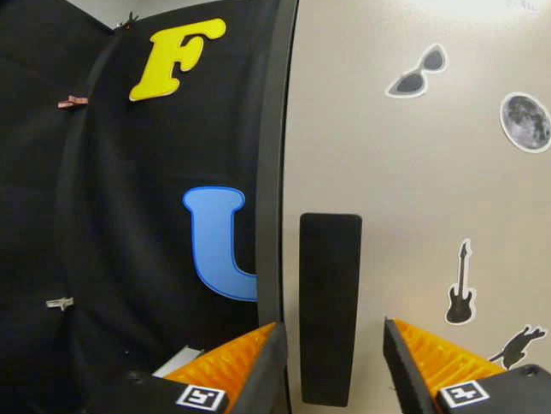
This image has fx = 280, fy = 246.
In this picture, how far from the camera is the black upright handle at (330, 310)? 15.4 centimetres or so.
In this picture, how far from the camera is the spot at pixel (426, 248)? 14.1 centimetres or so.
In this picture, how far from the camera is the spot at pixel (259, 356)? 10.2 centimetres or so.
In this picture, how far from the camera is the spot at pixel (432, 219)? 14.0 centimetres or so.
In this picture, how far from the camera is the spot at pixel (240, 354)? 10.4 centimetres or so.
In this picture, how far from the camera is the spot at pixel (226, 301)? 66.4 centimetres or so.
